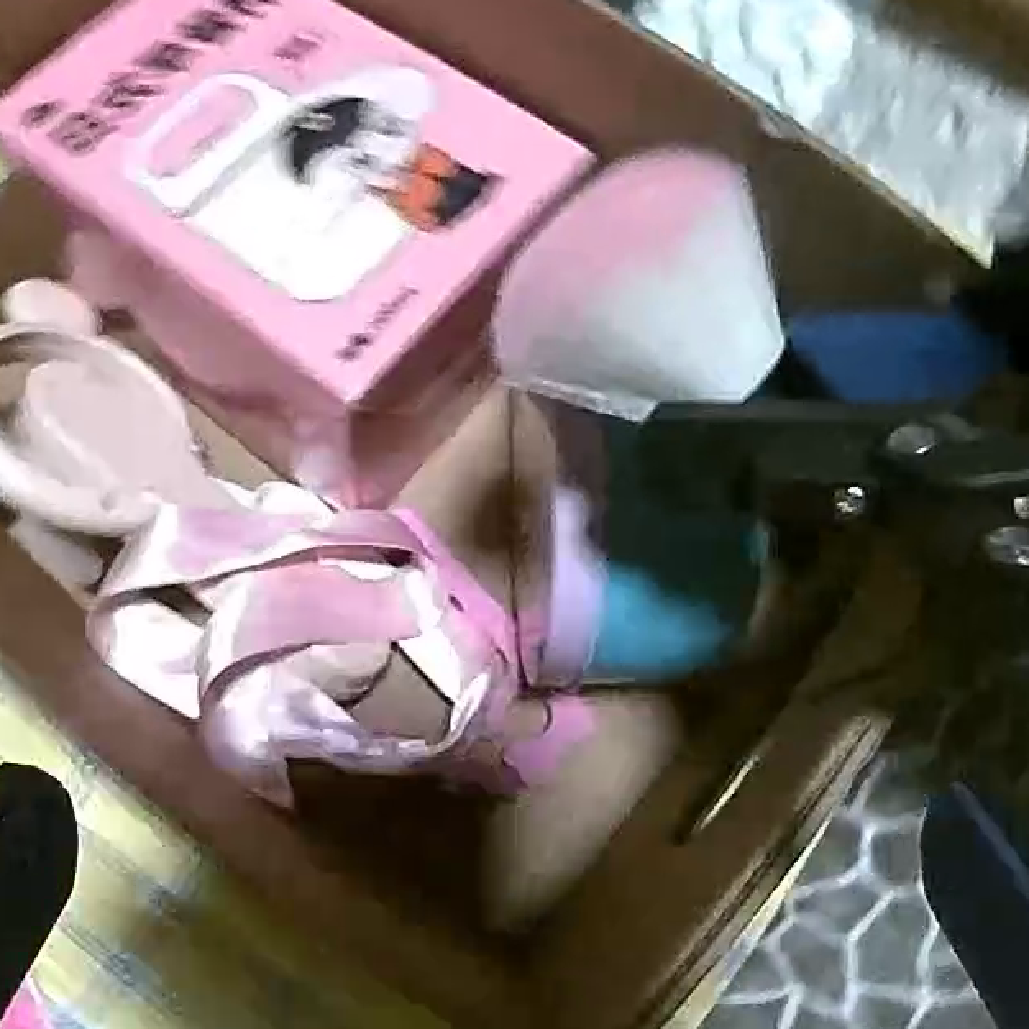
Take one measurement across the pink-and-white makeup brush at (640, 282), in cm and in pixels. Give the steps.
Actual size ≈ 4.8 cm
Edge pixels: (496, 299), (768, 267)
Apparent size = √((768 − 496)² + (299 − 267)²) = 274 px
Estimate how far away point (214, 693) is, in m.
0.275
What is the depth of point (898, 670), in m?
0.187
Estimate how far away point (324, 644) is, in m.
0.291
